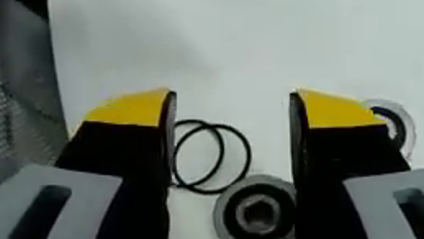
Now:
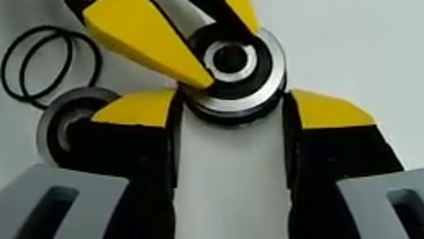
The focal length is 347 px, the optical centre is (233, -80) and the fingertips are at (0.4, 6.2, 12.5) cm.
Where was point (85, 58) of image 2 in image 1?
[236, 148]
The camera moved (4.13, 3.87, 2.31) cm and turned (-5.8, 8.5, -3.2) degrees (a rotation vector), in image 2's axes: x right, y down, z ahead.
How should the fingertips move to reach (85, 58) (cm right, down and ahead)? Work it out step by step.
In image 1: (236, 148)
Lens distortion: too large to triangulate
Depth ≈ 14.3 cm
Right of the camera ≈ -6.9 cm
Down from the camera ≈ 6.5 cm
Offset = (right, down, depth) − fingertips = (-6.9, 6.5, 14.3) − (0.4, 6.2, 12.5) = (-7.3, 0.3, 1.8) cm
If I closed now, would that point be between the fingertips? no
